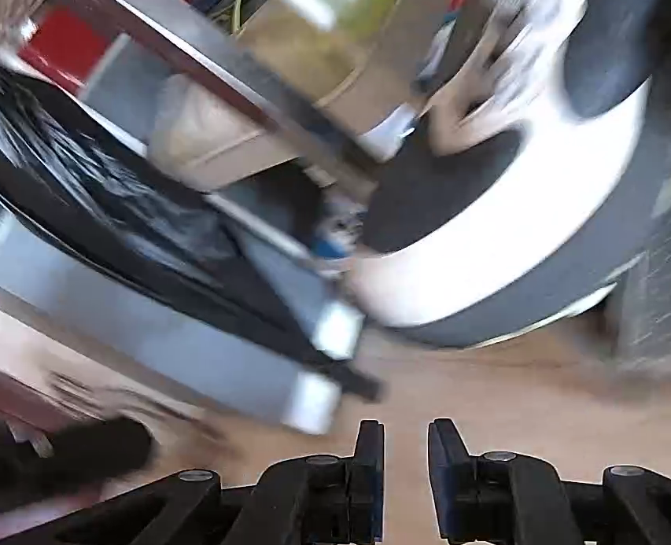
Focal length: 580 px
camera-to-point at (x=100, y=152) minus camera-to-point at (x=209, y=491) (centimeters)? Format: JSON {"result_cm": 41.5}
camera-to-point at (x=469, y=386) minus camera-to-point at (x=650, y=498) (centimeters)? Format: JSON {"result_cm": 54.2}
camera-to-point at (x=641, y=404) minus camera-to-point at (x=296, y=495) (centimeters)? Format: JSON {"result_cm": 36.6}
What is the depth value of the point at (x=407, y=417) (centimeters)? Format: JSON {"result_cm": 66.1}
